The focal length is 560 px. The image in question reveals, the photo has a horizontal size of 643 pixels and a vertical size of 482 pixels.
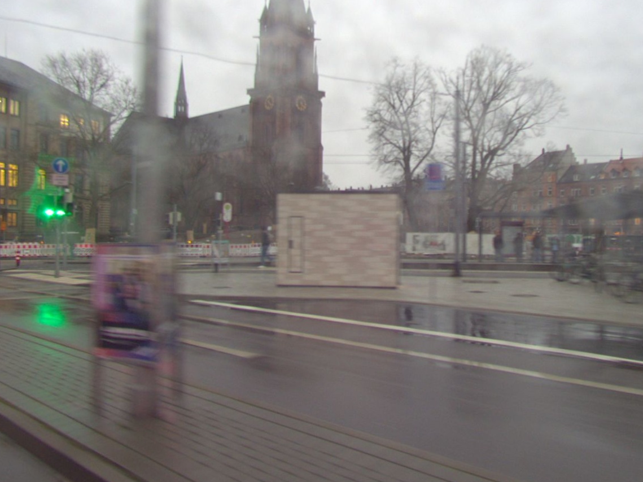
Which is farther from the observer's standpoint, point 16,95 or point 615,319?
point 16,95

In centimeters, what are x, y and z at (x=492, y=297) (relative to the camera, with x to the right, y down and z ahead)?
(470, 151, 1515)

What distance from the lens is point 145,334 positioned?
34190mm

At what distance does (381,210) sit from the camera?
16.7 m

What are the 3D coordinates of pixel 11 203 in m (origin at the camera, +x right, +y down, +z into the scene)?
(-32.89, -3.95, 62.75)

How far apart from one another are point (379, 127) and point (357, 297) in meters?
48.5

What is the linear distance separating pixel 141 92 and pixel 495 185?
50047 mm

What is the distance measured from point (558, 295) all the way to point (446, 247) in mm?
26562

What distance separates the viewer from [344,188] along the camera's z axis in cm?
1693

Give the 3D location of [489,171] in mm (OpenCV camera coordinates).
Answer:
(17262, -6903, 56119)

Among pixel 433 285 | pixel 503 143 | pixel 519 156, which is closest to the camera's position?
pixel 433 285

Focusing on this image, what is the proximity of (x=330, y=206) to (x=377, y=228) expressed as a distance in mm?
1562

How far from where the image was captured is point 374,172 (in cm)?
5840

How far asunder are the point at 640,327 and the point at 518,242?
2284 centimetres

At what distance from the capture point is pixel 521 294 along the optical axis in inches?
636

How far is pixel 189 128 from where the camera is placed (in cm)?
6937

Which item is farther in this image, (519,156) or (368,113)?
(368,113)

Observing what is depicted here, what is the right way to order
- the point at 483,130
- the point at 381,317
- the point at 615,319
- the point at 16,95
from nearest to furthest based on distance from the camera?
the point at 615,319
the point at 381,317
the point at 483,130
the point at 16,95

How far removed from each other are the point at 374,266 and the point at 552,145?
4571cm

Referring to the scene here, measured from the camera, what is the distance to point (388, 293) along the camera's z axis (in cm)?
1644

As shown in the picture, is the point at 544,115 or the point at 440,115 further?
the point at 440,115

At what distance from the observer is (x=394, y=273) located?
16645mm

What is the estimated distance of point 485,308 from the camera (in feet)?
39.8
